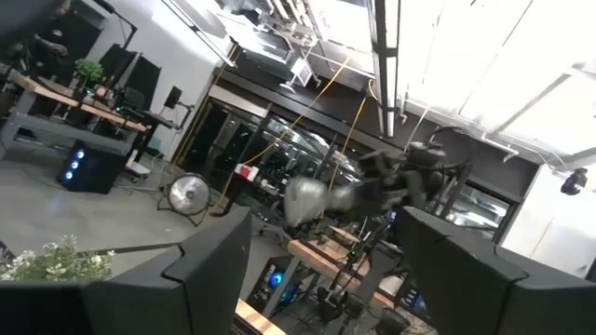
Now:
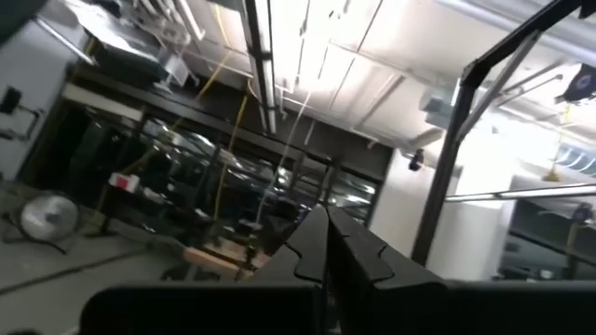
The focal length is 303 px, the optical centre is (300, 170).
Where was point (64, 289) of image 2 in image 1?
hidden
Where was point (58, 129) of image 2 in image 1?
[203, 122]
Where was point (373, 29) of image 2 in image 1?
[529, 16]
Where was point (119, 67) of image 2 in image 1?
[253, 70]
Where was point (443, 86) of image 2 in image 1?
out of view
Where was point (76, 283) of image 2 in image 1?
hidden
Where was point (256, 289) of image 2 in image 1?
on the gripper
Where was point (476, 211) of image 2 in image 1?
out of view
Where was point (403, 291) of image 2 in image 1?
on the gripper
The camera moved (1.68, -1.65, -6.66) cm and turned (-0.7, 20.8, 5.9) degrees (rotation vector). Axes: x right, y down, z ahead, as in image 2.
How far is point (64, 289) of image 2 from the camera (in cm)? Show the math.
In image 1: hidden, so can't triangulate
Depth by eye ≈ 230.4 cm
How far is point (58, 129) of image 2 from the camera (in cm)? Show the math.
In image 1: (203, 122)
Lens distortion: small
Corrected for the turn = (203, 122) rotated by (0.7, -20.8, -5.9) degrees = (52, 126)
Parallax in x = 52 - 58 = -6 px, too small to triangulate
Depth by eye ≈ 400.9 cm
